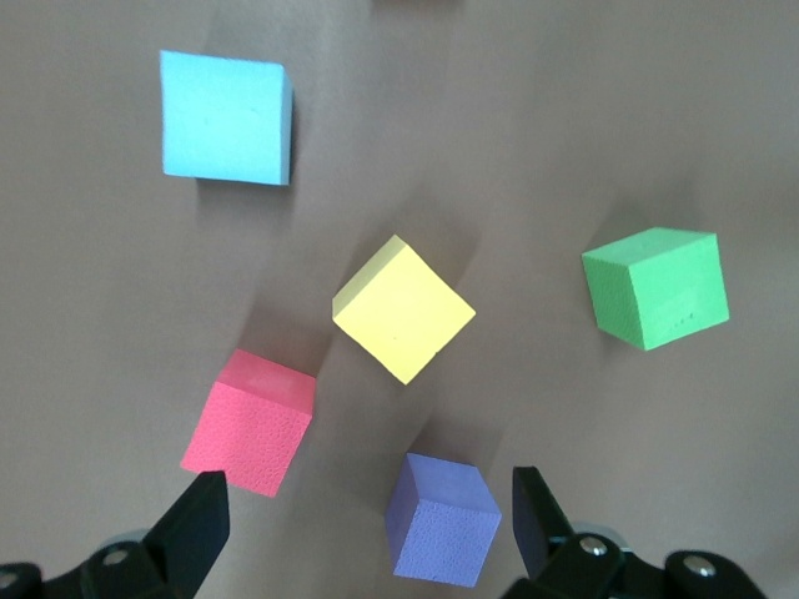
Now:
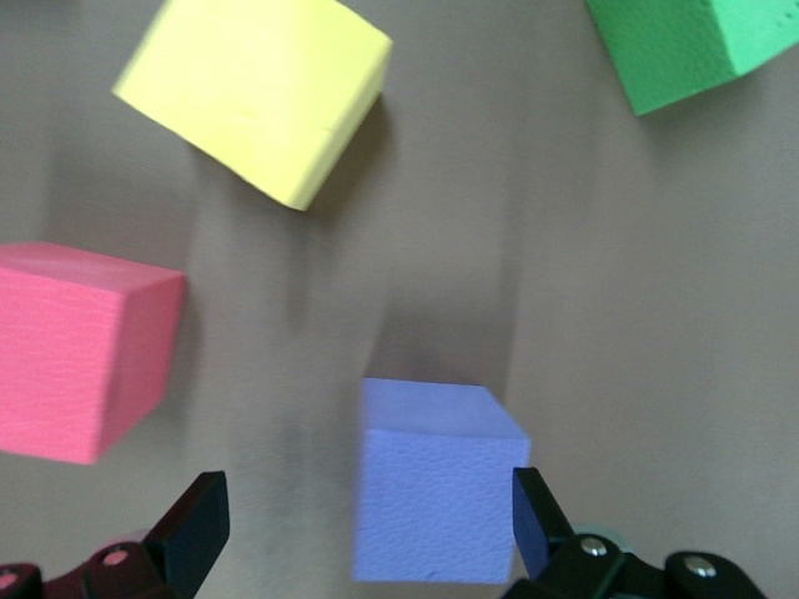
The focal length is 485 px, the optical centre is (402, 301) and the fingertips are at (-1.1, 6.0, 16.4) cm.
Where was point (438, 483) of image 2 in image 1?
[449, 530]
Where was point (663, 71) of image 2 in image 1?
[614, 320]
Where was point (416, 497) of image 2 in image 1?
[436, 536]
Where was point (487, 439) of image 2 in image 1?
[479, 512]
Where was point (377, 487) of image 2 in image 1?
[417, 528]
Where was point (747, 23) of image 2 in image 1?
[655, 326]
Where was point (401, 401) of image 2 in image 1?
[431, 476]
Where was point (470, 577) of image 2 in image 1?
[455, 581]
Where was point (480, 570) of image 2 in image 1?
[461, 579]
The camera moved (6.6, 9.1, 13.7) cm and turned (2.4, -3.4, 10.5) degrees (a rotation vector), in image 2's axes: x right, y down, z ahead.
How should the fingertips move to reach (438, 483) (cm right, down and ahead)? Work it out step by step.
Same point in image 1: (449, 530)
Lens distortion: small
Without the rotation = (449, 530) rotated by (-2.4, 3.4, -10.5) degrees = (524, 542)
Shift in x = 524 − 438 = 86 px
Pixels from centre = 524 − 402 = 122 px
Depth = (focal length × move right − pixels from centre × move ahead) / shift = (485 × 6.6 − 122 × 13.7) / 86 = (3201 − 1671.4) / 86 = 1529.6 / 86 = 17.8 cm
Right of the camera = (x − centre x) × depth / focal length = (438 − 402) × 17.8 / 485 = 1.3 cm
Down from the camera = (y − centre y) × depth / focal length = (483 − 301) × 17.8 / 485 = 6.7 cm
Offset = (right, down, depth) − fingertips = (1.3, 6.7, 17.8) − (-1.1, 6.0, 16.4) = (2.4, 0.7, 1.4) cm
Is that point where the fingertips would close? maybe
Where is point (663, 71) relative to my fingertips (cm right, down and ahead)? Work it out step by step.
Same point in image 1: (614, 320)
Lens distortion: small
Without the rotation = (614, 320) rotated by (-2.4, 3.4, -10.5) degrees = (651, 298)
Shift in y = 298 − 71 = 227 px
Pixels from centre = 298 − 301 = -3 px
Depth = (focal length × move down − pixels from centre × move ahead) / shift = (485 × 9.1 − (-3) × 13.7) / 227 = (4413.5 − (-41.1)) / 227 = 4454.6 / 227 = 19.6 cm
Right of the camera ≈ 10.7 cm
Down from the camera ≈ -9.4 cm
Offset = (right, down, depth) − fingertips = (10.7, -9.4, 19.6) − (-1.1, 6.0, 16.4) = (11.8, -15.4, 3.2) cm
Is that point where the fingertips would close? no
